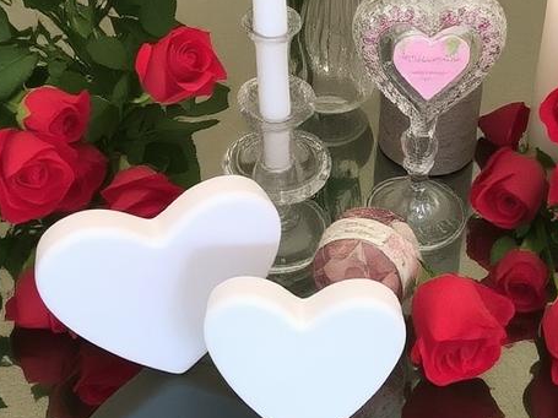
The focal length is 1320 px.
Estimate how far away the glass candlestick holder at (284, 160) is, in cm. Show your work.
Opposite edges: (252, 33), (304, 273)
Physical span ≈ 15.7 cm
Span in the image = sqrt((304 - 252)^2 + (273 - 33)^2) = 246 px
Depth = focal length * physical span / span in the image = 1320 * 15.7 / 246 = 84.2 cm
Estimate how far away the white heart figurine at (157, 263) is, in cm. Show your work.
Opposite edges: (33, 264), (273, 264)
Physical span ≈ 13.2 cm
Span in the image = 273 - 33 = 240 px
Depth = focal length * physical span / span in the image = 1320 * 13.2 / 240 = 72.6 cm
